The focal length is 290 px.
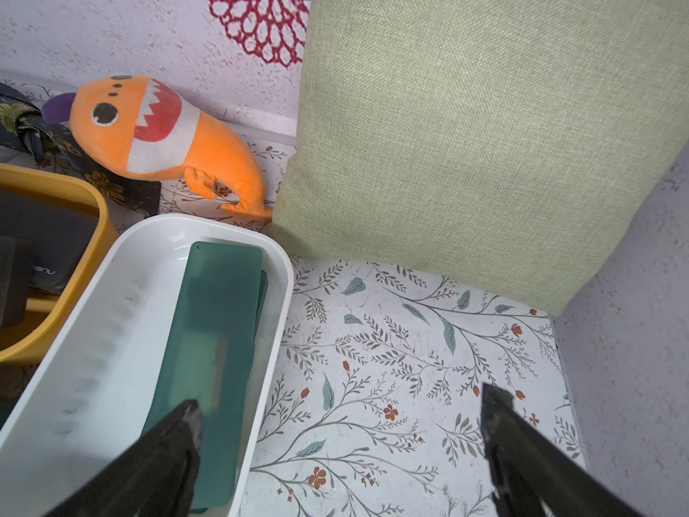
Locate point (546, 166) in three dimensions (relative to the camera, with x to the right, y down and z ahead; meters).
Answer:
(0.177, -0.075, 0.253)

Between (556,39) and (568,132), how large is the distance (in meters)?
0.07

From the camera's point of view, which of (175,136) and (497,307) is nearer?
(175,136)

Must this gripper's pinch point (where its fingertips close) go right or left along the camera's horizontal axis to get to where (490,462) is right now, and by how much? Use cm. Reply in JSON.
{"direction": "right", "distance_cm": 4.6}

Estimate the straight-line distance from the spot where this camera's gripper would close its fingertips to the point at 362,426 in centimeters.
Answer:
23.2

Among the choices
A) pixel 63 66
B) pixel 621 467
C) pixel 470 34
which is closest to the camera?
pixel 470 34

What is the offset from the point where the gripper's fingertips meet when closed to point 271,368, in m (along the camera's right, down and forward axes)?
(-0.061, 0.036, 0.146)

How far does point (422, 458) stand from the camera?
298 millimetres

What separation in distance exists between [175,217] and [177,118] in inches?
4.36

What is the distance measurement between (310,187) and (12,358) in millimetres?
276

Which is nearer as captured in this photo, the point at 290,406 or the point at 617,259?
the point at 290,406

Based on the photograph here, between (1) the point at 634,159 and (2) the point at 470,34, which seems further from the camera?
(1) the point at 634,159

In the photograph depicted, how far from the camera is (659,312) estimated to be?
1.085ft

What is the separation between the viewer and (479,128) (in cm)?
23.7

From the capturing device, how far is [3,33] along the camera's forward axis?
0.38m

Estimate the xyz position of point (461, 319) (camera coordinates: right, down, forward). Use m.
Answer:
(0.150, 0.072, 0.374)

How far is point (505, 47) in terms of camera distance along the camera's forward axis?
0.688ft

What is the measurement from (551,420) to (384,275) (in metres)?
0.25

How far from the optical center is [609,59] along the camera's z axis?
8.52 inches

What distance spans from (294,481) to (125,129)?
361 millimetres

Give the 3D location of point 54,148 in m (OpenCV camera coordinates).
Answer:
(-0.340, -0.120, 0.333)

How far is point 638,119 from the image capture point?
0.782 feet

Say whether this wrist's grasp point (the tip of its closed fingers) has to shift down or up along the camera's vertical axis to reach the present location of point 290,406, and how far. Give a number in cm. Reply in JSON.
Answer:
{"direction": "down", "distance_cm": 9.0}

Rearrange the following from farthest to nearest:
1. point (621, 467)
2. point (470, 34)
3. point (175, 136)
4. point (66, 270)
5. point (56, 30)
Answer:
point (56, 30) > point (621, 467) > point (175, 136) > point (66, 270) > point (470, 34)

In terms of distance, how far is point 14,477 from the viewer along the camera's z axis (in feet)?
0.64

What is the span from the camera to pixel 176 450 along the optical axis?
0.273 ft

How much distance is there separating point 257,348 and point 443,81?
0.26 m
